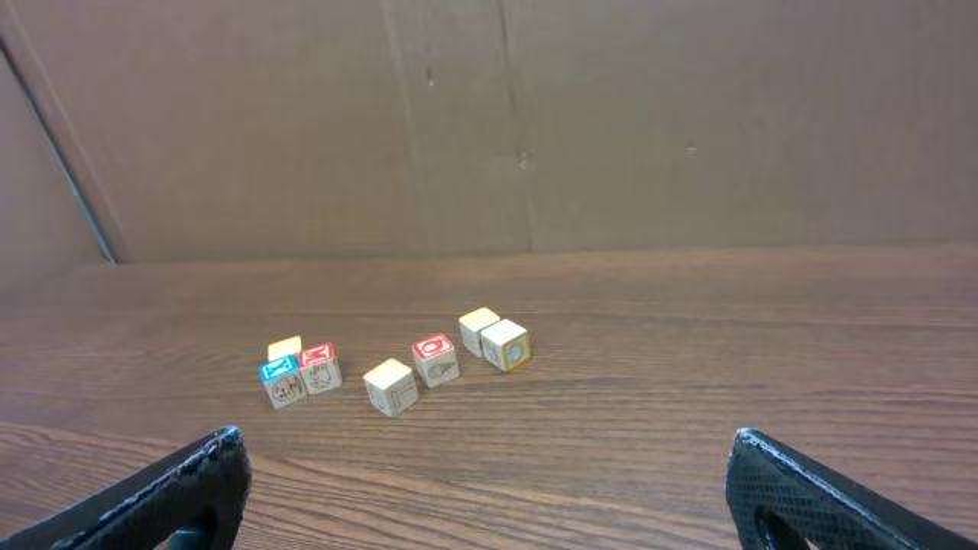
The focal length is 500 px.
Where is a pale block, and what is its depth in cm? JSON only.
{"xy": [436, 364], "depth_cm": 41.8}
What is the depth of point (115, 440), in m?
0.427
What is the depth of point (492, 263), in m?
0.640
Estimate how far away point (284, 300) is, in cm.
64.1
